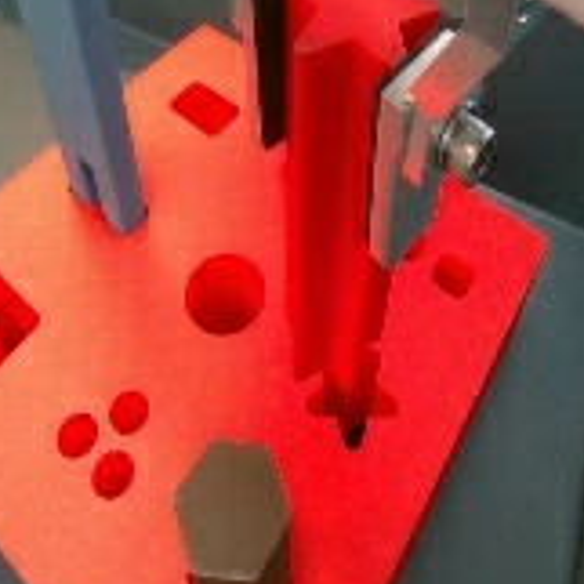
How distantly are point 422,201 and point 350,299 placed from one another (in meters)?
0.042

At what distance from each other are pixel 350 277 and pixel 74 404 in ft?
0.421

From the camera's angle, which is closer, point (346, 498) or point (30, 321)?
point (346, 498)

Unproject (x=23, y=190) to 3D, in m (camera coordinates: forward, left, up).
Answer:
(0.284, 0.133, 0.038)

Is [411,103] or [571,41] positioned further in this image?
[571,41]

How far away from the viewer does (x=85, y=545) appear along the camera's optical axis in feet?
0.659

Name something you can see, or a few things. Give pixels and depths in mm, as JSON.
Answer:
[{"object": "dark brown hexagonal peg", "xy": [237, 545], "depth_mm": 151}]

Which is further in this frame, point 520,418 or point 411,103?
point 520,418

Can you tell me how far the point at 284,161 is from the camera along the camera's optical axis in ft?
0.975

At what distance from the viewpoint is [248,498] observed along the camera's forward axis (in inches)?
6.20

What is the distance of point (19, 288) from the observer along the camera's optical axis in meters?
0.255

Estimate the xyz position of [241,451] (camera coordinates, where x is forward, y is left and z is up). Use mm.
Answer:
(164, 14, -34)

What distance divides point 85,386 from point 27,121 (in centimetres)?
21.5

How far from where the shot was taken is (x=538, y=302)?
31.8 cm

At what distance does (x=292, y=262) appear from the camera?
0.164 m

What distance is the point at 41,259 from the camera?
263 mm

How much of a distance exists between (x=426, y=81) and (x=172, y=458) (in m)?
0.152

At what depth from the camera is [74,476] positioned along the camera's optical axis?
8.39 inches
